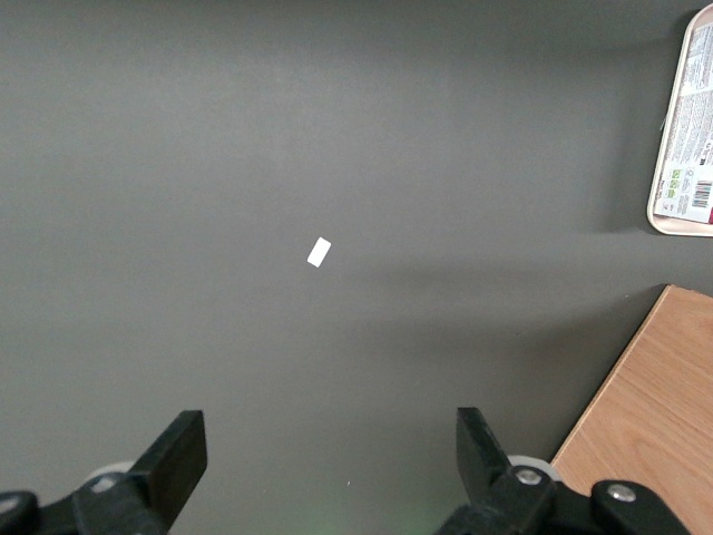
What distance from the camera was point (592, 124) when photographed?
20.43 inches

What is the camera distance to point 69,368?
0.61 m

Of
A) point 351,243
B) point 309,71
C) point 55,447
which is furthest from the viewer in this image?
point 55,447

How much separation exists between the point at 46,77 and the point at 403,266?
48.4 cm

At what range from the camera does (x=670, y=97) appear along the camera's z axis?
507mm

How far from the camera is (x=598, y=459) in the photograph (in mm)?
566

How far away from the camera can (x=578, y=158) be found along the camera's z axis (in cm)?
53.0

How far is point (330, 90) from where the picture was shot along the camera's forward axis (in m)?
0.51

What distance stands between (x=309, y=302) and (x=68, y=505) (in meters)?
0.49

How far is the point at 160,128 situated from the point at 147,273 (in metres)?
0.19

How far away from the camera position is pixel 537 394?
0.63 metres

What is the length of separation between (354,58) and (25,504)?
0.51 m

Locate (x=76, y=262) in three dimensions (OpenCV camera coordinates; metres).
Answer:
(-0.372, -0.014, 0.565)

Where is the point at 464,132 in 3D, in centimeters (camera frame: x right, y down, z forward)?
(12.7, -17.2, 52.5)

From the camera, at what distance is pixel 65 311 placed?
0.58m

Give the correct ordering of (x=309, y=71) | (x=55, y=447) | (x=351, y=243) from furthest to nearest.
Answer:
(x=55, y=447) → (x=351, y=243) → (x=309, y=71)

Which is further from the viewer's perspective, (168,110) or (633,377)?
(633,377)

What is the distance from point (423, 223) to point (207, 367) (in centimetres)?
36.0

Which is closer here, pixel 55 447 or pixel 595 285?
pixel 595 285

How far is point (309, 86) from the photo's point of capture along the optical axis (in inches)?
20.08

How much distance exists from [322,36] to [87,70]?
0.28 metres

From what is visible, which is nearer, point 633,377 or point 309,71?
point 309,71

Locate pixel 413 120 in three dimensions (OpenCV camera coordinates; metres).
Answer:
(0.066, -0.184, 0.522)
